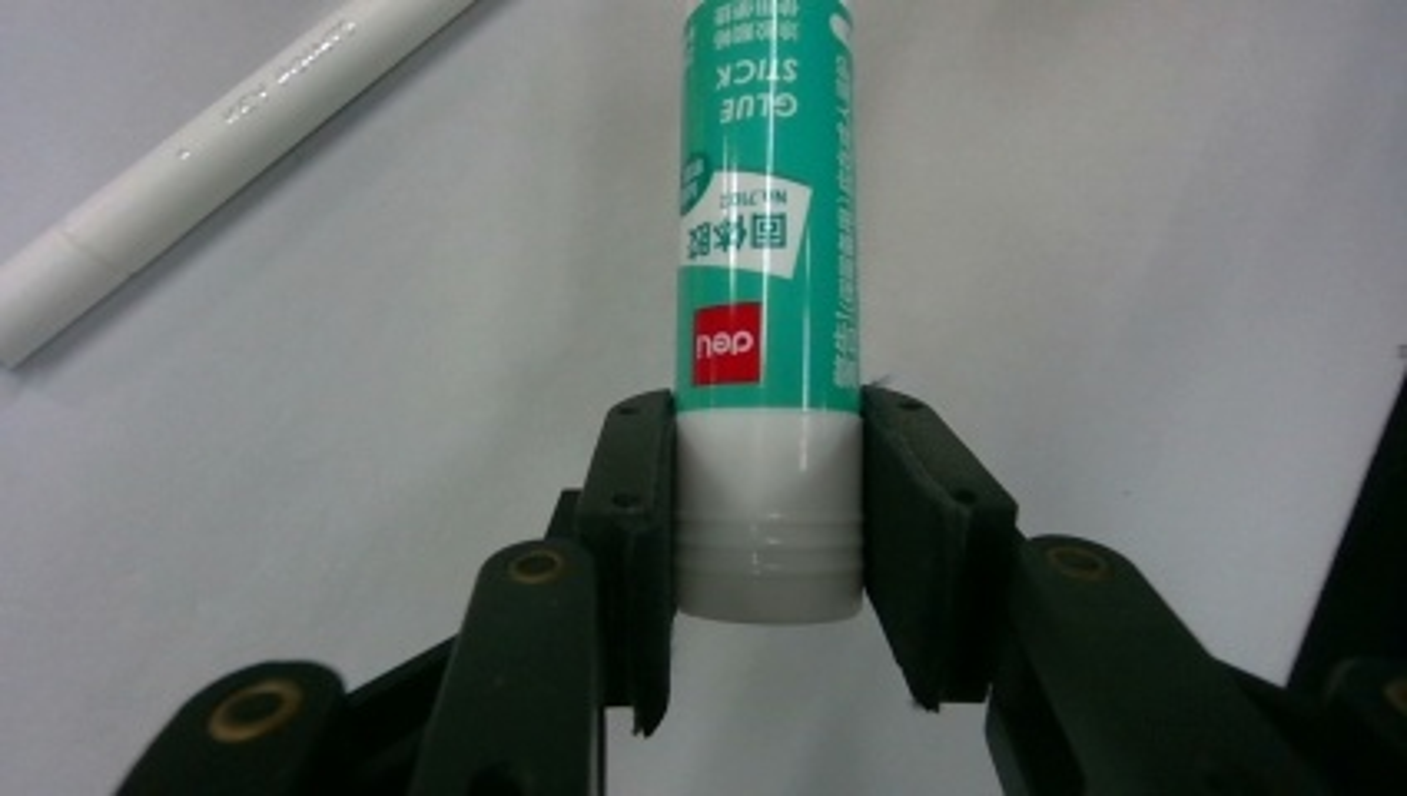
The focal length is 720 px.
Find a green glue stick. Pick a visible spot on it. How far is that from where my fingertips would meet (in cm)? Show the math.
Where the fingertips would meet: at (764, 446), depth ≈ 11.4 cm
Green glue stick: at (768, 300), depth ≈ 8.0 cm
Ahead = object depth - fingertip depth = 8.0 - 11.4 = -3.4 cm
Right of the fingertips ≈ -0.2 cm
Down from the fingertips ≈ -1.8 cm
Straight-line distance = √(ahead² + right² + down²) = √((-3.4)² + (-0.2)² + (-1.8)²) = 3.9 cm
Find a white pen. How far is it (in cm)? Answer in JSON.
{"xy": [177, 184], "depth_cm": 12.7}
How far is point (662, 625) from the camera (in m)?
0.070
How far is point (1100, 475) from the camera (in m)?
0.145
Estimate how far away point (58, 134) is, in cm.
13.7
